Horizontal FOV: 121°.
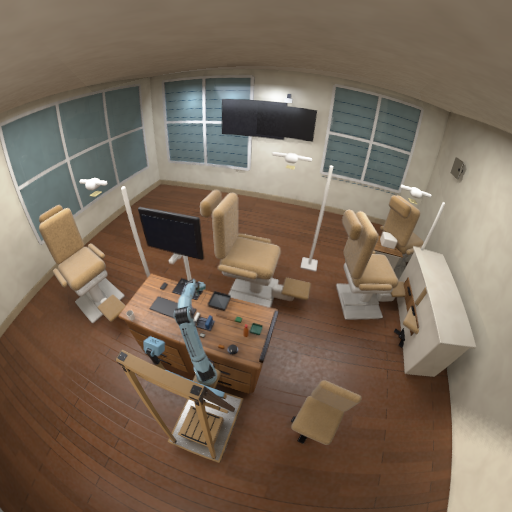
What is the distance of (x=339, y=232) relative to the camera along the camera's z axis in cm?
497.9

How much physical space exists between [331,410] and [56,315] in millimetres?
4107

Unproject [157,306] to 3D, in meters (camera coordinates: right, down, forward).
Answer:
(-0.971, 0.498, 2.214)

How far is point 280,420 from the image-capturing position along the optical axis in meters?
2.198

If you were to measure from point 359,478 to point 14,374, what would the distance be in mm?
4711

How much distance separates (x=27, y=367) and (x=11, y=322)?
116.0cm

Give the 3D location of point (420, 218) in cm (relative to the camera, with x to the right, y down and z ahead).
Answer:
(381.6, -87.0, 466.7)

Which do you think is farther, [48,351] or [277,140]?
[277,140]

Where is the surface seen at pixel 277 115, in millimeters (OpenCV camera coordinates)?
(447, -2923, 4437)

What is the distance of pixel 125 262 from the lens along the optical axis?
3.950 m

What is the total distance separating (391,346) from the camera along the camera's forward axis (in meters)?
2.901

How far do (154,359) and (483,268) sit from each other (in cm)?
388.9

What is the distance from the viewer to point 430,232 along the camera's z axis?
297.0cm

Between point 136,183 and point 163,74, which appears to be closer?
point 163,74

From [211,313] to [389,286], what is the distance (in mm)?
2208

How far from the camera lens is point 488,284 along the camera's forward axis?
210.5 cm

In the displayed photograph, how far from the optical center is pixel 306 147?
4869mm

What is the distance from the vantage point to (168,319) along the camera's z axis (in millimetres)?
2132

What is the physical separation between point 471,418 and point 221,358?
3086mm

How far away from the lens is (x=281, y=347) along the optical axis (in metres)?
2.924

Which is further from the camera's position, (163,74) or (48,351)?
(163,74)

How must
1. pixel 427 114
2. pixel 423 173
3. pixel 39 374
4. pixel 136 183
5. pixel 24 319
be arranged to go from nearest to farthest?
pixel 39 374 < pixel 24 319 < pixel 427 114 < pixel 423 173 < pixel 136 183

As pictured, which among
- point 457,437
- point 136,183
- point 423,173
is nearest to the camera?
point 457,437
